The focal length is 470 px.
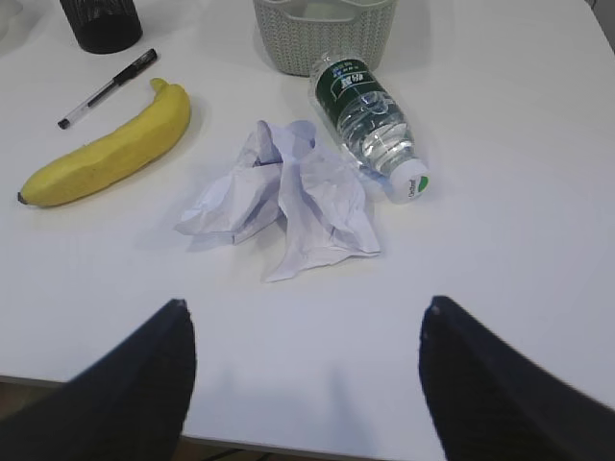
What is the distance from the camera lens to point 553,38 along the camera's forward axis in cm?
56.8

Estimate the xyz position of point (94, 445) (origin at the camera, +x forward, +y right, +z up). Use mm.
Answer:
(66, -30, -32)

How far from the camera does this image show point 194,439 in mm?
307

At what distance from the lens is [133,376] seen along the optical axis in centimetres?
8.2

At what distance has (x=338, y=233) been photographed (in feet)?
1.241

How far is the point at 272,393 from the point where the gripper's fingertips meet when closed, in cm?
22.4

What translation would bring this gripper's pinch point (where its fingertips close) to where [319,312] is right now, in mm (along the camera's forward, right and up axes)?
(235, 9, -50)

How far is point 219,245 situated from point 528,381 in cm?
33.7

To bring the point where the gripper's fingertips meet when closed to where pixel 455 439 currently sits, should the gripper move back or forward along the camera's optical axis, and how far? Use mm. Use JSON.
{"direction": "back", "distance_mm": 24}

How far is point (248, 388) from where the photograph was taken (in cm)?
32.4

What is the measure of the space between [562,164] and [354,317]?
0.830 ft

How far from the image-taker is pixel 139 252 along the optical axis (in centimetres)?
39.5

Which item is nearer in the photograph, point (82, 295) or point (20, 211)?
point (82, 295)

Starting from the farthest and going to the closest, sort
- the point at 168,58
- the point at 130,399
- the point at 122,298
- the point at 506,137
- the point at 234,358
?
the point at 168,58 > the point at 506,137 > the point at 122,298 > the point at 234,358 > the point at 130,399

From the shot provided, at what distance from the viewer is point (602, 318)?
0.348m

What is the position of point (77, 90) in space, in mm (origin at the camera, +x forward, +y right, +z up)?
(532, -260, 137)

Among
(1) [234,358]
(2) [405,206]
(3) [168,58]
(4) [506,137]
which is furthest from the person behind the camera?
(3) [168,58]

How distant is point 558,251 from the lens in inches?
15.15

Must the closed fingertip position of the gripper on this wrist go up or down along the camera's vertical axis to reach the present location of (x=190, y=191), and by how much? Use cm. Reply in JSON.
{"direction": "up", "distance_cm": 4.5}

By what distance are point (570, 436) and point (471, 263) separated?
0.330 m

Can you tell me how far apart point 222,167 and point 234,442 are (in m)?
0.244

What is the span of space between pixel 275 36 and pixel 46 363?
14.44 inches

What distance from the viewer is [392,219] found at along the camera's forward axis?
409mm

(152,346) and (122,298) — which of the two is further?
(122,298)

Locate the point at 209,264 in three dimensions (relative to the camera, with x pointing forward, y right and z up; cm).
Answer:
(38.5, -8.1, -4.2)

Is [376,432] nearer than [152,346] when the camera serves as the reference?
No

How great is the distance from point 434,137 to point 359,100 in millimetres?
96
